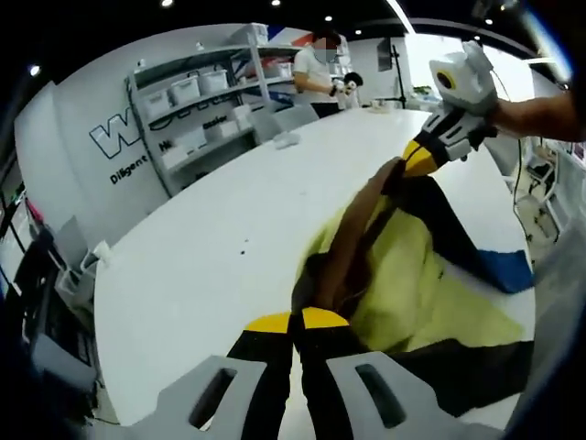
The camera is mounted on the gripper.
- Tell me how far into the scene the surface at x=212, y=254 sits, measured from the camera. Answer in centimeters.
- It's roughly 39.2 cm from the lens.
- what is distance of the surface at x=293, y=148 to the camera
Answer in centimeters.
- I'd estimate 85.4 cm.
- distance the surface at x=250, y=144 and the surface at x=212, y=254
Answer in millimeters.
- Best guess: 2653 mm.
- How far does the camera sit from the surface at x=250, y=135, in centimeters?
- It's roughly 263.2 cm from the lens.
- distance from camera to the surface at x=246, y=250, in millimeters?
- About 382 mm from the camera.
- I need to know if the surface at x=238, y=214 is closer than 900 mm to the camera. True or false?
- true
